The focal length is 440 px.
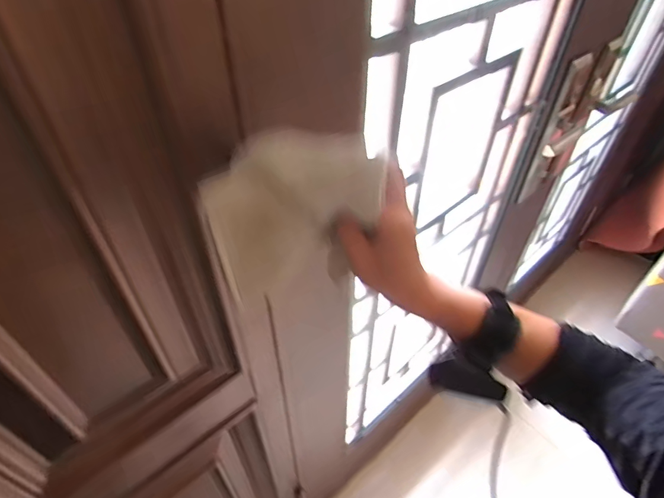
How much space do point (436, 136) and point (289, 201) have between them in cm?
58.3

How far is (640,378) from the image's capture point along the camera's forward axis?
1.082 ft

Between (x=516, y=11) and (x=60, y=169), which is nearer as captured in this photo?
(x=60, y=169)

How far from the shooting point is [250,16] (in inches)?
14.37

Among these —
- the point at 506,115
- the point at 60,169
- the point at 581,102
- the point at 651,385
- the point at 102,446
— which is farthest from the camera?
the point at 581,102

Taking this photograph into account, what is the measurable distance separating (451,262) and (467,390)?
2.278 feet

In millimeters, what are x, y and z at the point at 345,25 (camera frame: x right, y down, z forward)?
(13, -190, 372)

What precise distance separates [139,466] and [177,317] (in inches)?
10.69

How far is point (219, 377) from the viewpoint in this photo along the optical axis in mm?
542

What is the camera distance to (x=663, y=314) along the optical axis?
4.461 ft

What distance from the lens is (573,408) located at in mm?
369

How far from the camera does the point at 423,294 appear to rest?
1.161 feet

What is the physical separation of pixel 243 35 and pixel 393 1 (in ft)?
0.51

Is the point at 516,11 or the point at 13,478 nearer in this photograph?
the point at 13,478

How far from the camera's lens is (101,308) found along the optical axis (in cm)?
36.3

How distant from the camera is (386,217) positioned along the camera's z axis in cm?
31.4

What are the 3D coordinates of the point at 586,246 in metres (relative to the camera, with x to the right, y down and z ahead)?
(1.177, -0.010, 1.945)

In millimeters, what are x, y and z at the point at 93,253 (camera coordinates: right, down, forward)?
(-170, 3, 328)

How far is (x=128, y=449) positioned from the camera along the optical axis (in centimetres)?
57.4

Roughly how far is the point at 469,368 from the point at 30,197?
336 mm

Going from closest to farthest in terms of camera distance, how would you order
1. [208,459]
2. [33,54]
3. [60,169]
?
1. [33,54]
2. [60,169]
3. [208,459]

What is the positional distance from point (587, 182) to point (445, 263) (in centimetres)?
79.9
